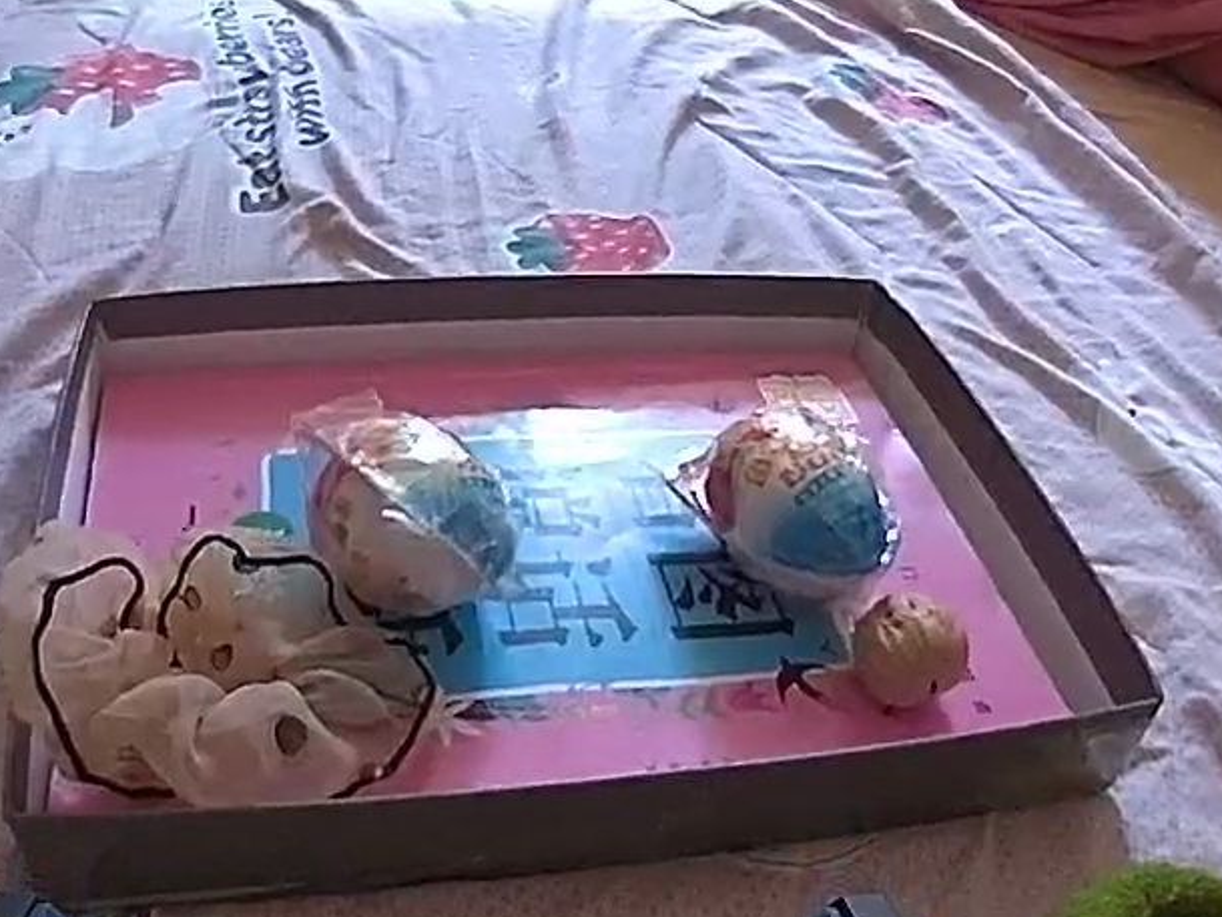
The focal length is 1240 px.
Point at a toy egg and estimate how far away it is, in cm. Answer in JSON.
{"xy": [408, 510], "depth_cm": 31.8}
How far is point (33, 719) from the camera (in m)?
0.262
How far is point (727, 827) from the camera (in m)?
0.297
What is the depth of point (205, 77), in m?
0.615
